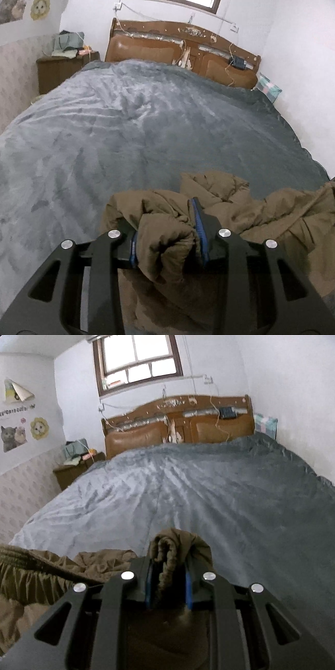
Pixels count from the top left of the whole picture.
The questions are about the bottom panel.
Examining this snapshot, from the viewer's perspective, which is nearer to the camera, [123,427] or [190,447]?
[190,447]

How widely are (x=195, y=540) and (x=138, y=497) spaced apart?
0.673 m

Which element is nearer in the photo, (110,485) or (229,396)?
(110,485)

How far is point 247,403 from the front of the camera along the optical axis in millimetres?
1350

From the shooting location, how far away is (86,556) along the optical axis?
0.397 meters

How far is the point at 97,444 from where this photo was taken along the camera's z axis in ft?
6.213

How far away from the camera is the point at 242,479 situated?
72.8 centimetres

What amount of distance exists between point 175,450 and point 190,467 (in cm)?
40.0

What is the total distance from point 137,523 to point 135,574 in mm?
507

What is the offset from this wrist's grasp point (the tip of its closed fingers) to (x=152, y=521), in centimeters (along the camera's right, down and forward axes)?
(-5.4, 3.0, 44.2)

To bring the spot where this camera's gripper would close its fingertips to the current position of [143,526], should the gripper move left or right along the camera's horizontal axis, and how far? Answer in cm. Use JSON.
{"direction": "left", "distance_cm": 8.6}

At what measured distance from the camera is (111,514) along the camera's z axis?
0.657 metres

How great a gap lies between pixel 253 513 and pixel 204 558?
1.543 feet

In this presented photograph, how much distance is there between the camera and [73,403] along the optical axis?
1626mm

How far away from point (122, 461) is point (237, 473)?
0.986 metres

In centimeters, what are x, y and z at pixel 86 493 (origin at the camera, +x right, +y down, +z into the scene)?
(-51.5, -6.1, 92.4)

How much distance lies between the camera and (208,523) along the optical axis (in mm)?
506

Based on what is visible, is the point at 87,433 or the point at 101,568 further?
the point at 87,433

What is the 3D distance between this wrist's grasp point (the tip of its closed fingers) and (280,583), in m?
0.322

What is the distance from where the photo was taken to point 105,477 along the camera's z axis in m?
1.134

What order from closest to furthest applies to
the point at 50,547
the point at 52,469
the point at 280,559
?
the point at 280,559 → the point at 50,547 → the point at 52,469

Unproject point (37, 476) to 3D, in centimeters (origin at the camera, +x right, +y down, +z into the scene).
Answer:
(-157.1, -32.1, 142.6)

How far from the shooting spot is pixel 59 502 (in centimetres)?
87.1

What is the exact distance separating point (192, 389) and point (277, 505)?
1.604 meters

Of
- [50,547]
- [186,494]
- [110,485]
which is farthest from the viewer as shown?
[110,485]

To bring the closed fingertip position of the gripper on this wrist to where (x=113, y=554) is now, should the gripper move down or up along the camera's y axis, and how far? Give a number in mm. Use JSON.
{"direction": "down", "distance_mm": 99}

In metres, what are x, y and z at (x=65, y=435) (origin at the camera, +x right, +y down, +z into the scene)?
(-1.524, -1.015, 1.867)
